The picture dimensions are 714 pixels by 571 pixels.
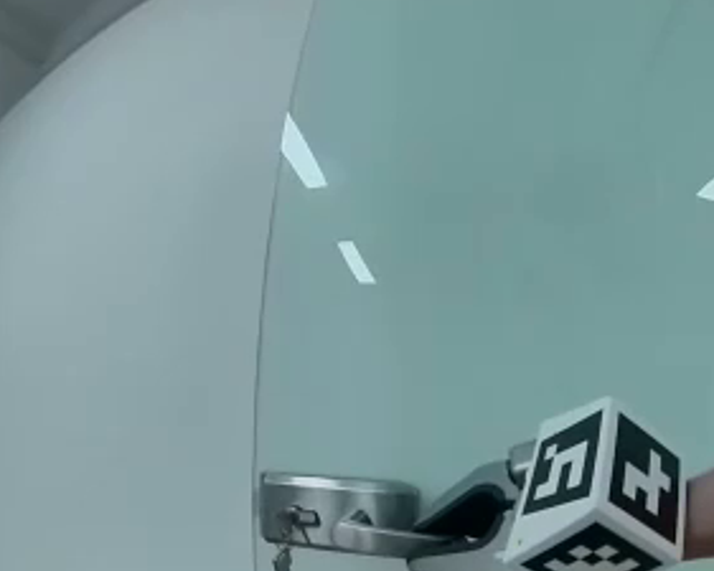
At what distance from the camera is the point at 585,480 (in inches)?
5.82

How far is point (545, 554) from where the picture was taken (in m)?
0.148

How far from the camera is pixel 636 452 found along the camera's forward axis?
0.152 metres

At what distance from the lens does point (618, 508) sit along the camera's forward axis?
130 mm

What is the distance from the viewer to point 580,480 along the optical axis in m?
0.151

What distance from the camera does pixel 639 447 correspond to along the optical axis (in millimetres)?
154

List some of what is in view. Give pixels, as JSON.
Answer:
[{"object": "small key", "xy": [285, 569]}]
